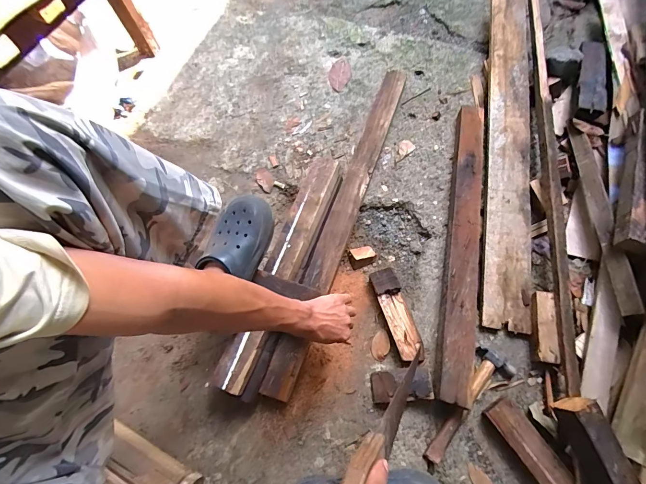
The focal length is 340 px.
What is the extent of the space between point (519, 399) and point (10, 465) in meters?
0.78

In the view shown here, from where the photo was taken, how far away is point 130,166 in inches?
13.24

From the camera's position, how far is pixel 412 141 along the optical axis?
945mm

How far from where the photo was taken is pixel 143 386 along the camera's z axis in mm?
782

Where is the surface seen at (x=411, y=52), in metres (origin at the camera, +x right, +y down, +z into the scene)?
(0.279, -0.594, 1.078)

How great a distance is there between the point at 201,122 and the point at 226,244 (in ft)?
1.77

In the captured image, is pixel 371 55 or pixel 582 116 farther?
pixel 371 55

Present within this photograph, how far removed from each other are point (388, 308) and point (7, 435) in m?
0.61

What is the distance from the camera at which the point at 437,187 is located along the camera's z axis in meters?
0.88

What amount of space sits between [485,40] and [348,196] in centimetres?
72.7

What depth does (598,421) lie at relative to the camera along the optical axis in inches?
21.73

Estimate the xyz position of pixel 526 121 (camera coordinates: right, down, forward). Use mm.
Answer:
(533, -315, 888)

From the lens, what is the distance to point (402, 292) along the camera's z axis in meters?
0.80

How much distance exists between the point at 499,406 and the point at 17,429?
2.352 feet

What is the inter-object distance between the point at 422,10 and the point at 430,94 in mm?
423

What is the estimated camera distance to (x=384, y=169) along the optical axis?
912 millimetres

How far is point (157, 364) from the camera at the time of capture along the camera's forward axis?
788mm

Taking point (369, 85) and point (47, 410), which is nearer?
point (47, 410)

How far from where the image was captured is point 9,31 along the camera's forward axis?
73.5 centimetres

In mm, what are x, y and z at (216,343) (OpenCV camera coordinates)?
(-247, 235, 801)

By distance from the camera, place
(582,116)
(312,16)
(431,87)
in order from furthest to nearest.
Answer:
(312,16) → (431,87) → (582,116)

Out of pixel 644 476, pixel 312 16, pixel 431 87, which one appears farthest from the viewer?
pixel 312 16

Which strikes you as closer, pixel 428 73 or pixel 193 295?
pixel 193 295
